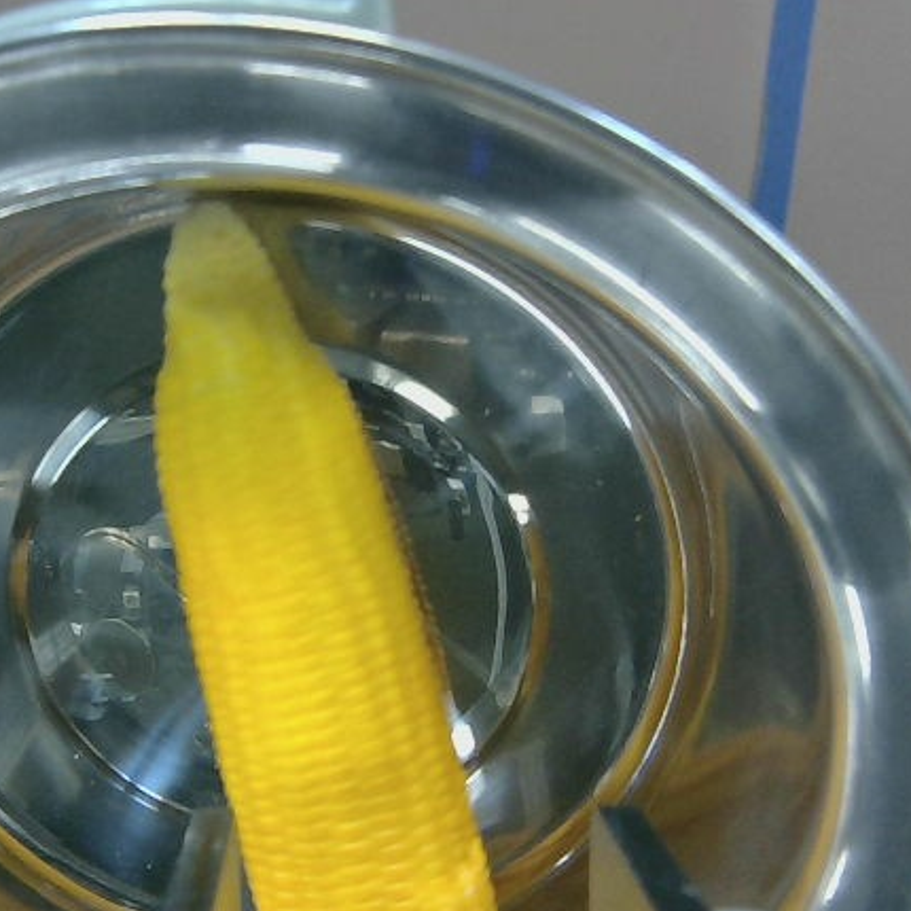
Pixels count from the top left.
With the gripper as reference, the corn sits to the left.
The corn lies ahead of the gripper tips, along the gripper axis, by 30 millimetres.
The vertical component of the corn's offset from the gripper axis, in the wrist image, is 34 millimetres up.
